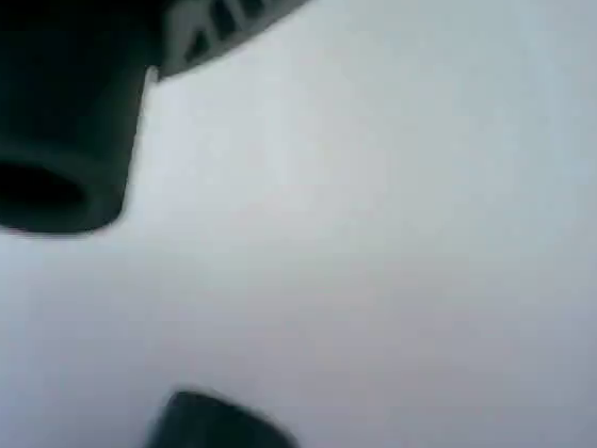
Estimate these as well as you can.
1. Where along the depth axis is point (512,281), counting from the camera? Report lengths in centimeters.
18.5 cm
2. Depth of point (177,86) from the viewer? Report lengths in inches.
6.6 in
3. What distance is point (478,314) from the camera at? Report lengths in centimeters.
19.0 cm
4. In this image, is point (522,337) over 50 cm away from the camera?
no
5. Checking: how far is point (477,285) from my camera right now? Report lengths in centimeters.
18.6 cm
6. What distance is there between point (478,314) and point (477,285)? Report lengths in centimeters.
1.2 cm
